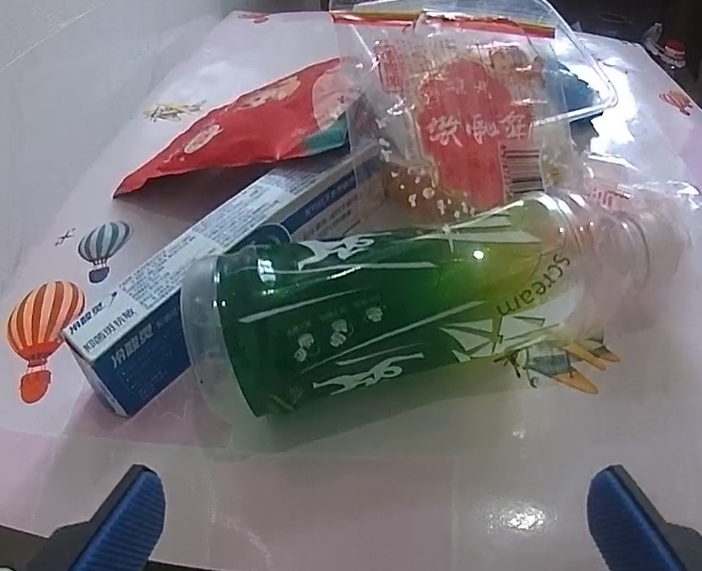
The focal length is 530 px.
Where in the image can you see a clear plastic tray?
(579, 56)

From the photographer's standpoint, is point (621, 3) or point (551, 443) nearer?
point (551, 443)

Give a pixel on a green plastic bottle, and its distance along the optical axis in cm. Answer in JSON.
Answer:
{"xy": [369, 319], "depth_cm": 18.8}

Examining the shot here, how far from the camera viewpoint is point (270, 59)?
54.2 cm

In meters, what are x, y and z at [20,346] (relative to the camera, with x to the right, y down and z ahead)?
(-0.198, 0.032, 0.269)

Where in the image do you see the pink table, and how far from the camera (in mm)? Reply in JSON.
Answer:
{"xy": [540, 438], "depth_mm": 199}

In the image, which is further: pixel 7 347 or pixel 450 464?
pixel 7 347

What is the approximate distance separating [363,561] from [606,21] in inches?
56.88

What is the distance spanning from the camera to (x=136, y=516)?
0.301 ft

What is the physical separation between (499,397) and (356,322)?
0.077 metres

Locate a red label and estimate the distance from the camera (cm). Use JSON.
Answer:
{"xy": [463, 131], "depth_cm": 24.1}

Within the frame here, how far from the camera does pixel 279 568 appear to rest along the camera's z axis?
0.568ft

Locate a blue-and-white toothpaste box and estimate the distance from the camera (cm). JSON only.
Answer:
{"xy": [150, 336], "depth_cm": 21.6}

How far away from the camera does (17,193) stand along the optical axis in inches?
14.90

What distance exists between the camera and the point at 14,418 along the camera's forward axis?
23.2 centimetres

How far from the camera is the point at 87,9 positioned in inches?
17.30

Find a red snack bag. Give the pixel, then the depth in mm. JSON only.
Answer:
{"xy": [250, 131], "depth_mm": 317}

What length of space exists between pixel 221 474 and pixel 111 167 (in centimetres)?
30.9

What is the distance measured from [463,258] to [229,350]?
3.59 inches

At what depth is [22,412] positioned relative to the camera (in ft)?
0.771

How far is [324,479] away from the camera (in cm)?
19.8

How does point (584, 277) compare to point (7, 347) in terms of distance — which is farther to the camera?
point (7, 347)

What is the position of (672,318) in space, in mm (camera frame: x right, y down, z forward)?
(165, 14, 234)
